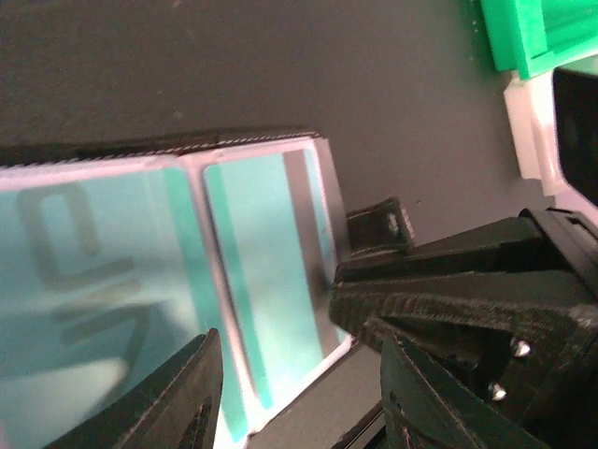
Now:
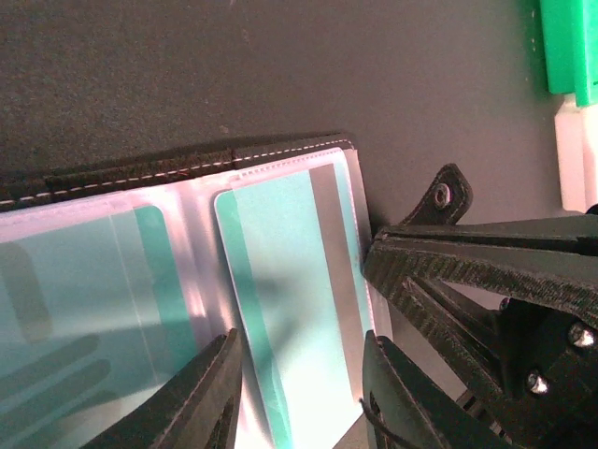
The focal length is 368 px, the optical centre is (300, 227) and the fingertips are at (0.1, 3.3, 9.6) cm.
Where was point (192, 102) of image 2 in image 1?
[145, 92]
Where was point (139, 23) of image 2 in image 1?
[93, 26]
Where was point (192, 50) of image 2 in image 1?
[140, 48]
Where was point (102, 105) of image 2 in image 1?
[68, 97]
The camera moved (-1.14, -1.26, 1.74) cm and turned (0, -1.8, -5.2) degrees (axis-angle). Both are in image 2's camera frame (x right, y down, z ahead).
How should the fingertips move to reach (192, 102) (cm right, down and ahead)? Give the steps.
Match in image 1: (145, 92)
Lens distortion: small
Corrected for the turn = (145, 92) rotated by (0, 1.8, 5.2) degrees = (171, 81)
Shift in x = 171 − 192 = -21 px
Pixels from centre = 171 − 300 = -129 px
Depth = (focal length × move right − pixels from centre × move ahead) / shift = (368 × (-1.14) − (-129) × 1.74) / (-21) = (-419.52 − (-224.46)) / (-21) = -195.06 / (-21) = 9.3 cm
Right of the camera = (x − centre x) × depth / focal length = (192 − 300) × 9.3 / 368 = -2.7 cm
Down from the camera = (y − centre y) × depth / focal length = (102 − 227) × 9.3 / 368 = -3.2 cm
From the fingertips = (right, down, depth) − fingertips = (-2.7, -3.2, 9.3) − (0.1, 3.3, 9.6) = (-2.8, -6.5, -0.3) cm
If I closed now, would that point be between the fingertips? no
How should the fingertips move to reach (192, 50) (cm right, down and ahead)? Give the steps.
Match in image 1: (140, 48)
Lens distortion: small
Corrected for the turn = (140, 48) rotated by (0, 1.8, 5.2) degrees = (170, 37)
Shift in x = 170 − 192 = -22 px
Pixels from centre = 170 − 300 = -130 px
Depth = (focal length × move right − pixels from centre × move ahead) / shift = (368 × (-1.14) − (-130) × 1.74) / (-22) = (-419.52 − (-226.2)) / (-22) = -193.32 / (-22) = 8.8 cm
Right of the camera = (x − centre x) × depth / focal length = (192 − 300) × 8.8 / 368 = -2.6 cm
Down from the camera = (y − centre y) × depth / focal length = (50 − 227) × 8.8 / 368 = -4.2 cm
From the fingertips = (right, down, depth) − fingertips = (-2.6, -4.2, 8.8) − (0.1, 3.3, 9.6) = (-2.7, -7.5, -0.8) cm
If I closed now, would that point be between the fingertips? no
